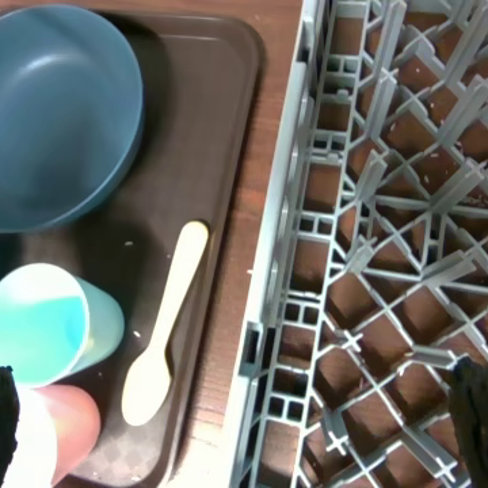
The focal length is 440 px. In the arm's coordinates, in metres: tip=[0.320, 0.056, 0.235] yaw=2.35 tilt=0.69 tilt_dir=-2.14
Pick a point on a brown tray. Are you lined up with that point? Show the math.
Brown tray: pixel (197, 52)
Spot straight below the gripper: (284, 367)
Offset right in the picture ≈ -0.070 m
Offset up in the picture ≈ 0.272 m
Picture right, in the arm's axes = (cos(yaw), sin(yaw)) = (cos(2.35), sin(2.35)) = (-0.703, 0.711)
Picture up, in the arm's axes = (-sin(yaw), cos(yaw)) = (-0.711, -0.703)
Move = offset right × picture right + offset up × picture up = -0.070 × (-0.703, 0.711) + 0.272 × (-0.711, -0.703) = (-0.144, -0.241) m
New position = tip + move = (0.320, 0.056) + (-0.144, -0.241) = (0.176, -0.185) m
Distance to move = √((-0.144)² + (-0.241)²) = 0.281 m
Lined up (within 0.02 m)? 0.281 ≥ 0.02, so no
